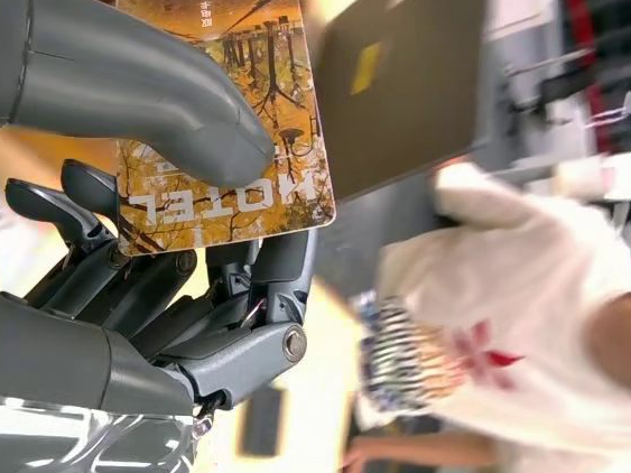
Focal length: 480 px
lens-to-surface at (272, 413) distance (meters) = 0.490
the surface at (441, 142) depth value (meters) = 0.378
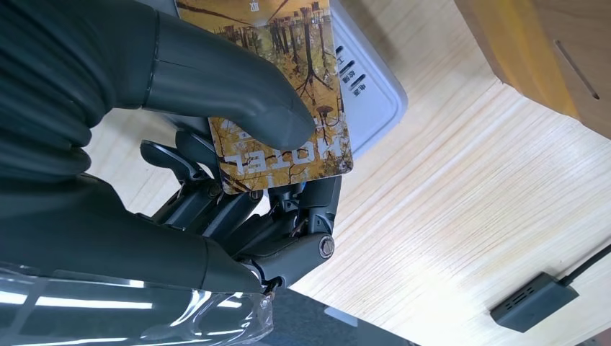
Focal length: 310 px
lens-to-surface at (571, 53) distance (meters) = 0.102
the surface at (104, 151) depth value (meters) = 0.181
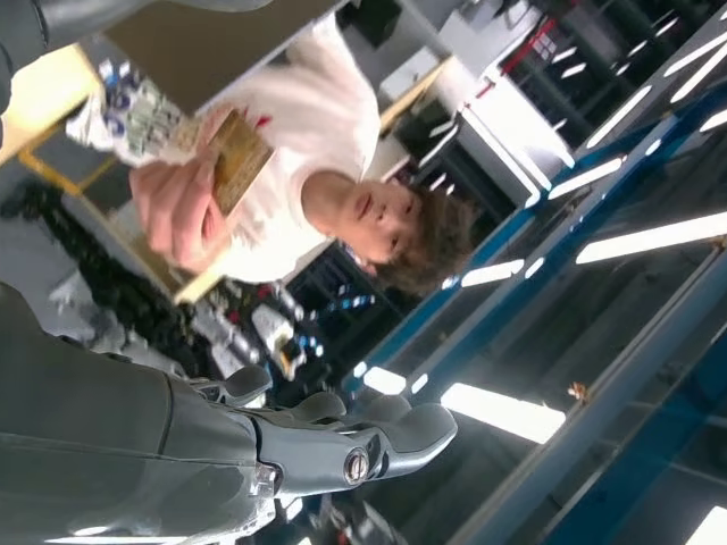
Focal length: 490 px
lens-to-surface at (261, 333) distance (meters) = 3.709
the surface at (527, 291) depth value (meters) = 4.177
